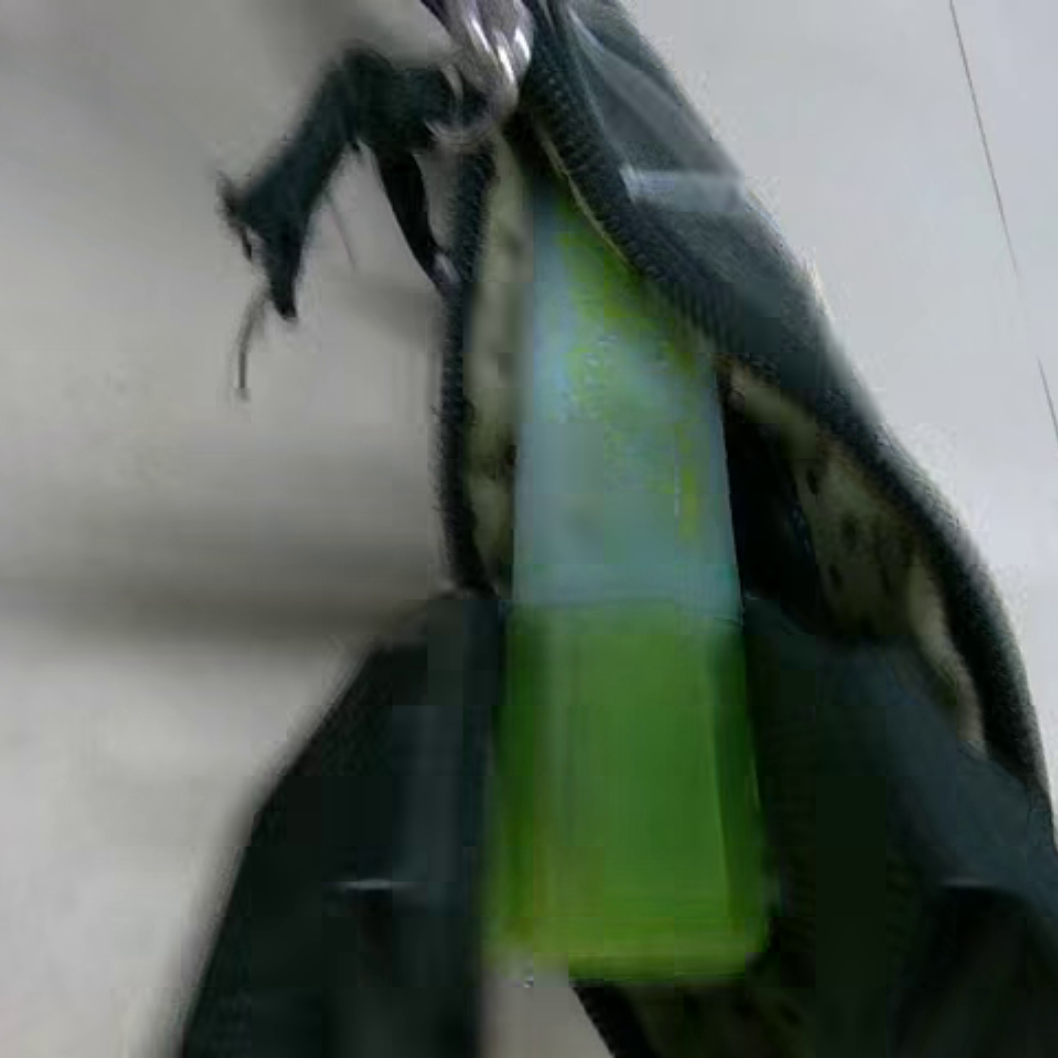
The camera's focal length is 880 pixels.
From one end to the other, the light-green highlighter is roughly seventy-five millimetres.
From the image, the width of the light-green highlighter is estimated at twenty-four millimetres.
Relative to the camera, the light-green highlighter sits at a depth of ninety millimetres.
